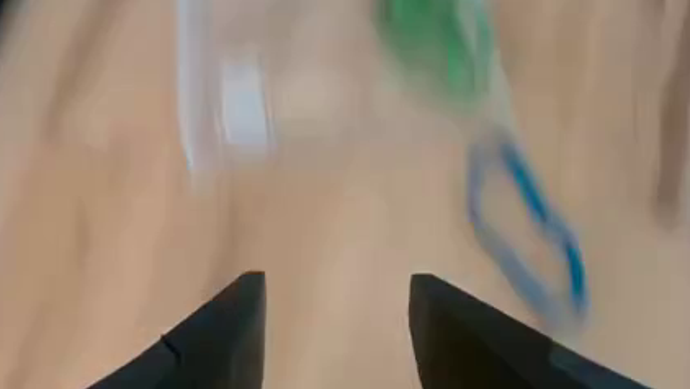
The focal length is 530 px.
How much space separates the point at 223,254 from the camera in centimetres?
23.8

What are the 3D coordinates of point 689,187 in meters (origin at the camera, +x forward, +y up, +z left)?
(0.220, 0.003, -0.134)

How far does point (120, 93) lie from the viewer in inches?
10.73

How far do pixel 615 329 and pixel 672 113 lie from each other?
92 millimetres

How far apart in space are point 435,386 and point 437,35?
0.644ft

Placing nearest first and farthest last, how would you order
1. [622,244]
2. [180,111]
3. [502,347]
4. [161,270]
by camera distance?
[502,347] < [622,244] < [161,270] < [180,111]

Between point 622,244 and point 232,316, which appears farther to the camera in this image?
point 622,244

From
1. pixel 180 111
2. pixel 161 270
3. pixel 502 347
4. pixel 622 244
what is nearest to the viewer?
pixel 502 347

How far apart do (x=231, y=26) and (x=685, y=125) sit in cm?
21.1

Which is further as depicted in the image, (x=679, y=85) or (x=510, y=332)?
(x=679, y=85)

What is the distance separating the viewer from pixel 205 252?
239 mm

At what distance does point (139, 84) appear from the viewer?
27.3 cm

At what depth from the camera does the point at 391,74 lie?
25.2 centimetres

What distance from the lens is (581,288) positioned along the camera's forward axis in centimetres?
21.4

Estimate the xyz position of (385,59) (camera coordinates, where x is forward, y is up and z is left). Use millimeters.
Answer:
(255, 64, -18)

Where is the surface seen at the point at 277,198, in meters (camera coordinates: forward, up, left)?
(0.242, -0.002, 0.032)

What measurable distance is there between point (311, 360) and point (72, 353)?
114 mm

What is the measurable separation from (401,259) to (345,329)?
0.123 feet

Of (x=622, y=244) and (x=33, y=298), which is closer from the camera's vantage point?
(x=622, y=244)

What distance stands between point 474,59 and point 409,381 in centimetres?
14.4

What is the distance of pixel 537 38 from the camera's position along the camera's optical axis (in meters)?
0.247

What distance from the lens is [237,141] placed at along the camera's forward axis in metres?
0.254

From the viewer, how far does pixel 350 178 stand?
240 millimetres
